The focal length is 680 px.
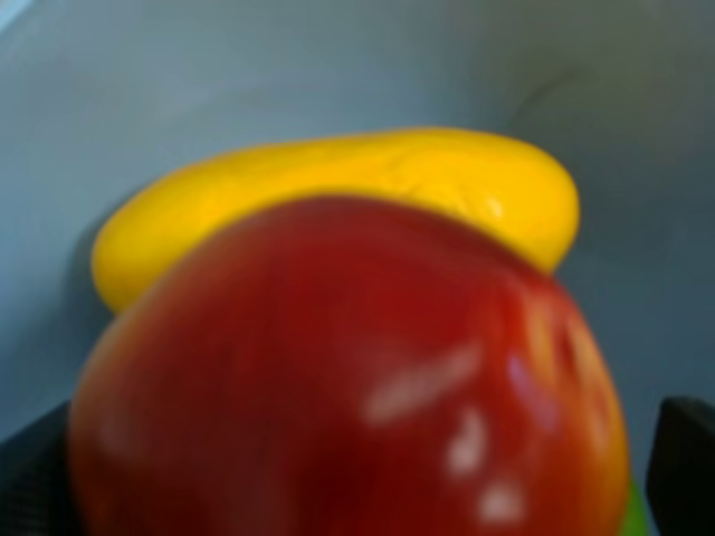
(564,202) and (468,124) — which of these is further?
(468,124)

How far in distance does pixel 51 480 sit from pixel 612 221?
0.158 meters

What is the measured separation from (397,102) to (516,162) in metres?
0.048

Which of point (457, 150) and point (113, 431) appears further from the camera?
point (457, 150)

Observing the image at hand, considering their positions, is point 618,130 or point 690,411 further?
point 618,130

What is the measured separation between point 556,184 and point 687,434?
3.26 inches

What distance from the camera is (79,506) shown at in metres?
0.104

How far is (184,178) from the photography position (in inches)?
6.47

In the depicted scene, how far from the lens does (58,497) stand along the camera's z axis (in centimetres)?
10.1

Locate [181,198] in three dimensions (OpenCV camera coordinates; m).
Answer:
(-0.043, -0.017, 0.160)

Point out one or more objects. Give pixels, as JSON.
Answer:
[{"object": "yellow mango", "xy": [335, 190]}, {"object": "red apple", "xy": [358, 379]}, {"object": "green lime", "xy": [639, 511]}]

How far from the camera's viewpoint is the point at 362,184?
6.37 inches

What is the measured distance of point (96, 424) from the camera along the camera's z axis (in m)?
0.099

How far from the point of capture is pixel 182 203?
0.159m

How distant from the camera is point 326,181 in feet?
0.532

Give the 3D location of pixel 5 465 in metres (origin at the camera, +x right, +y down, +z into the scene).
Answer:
(-0.049, 0.026, 0.093)

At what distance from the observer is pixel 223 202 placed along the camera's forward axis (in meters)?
0.159

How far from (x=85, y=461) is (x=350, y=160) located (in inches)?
3.68
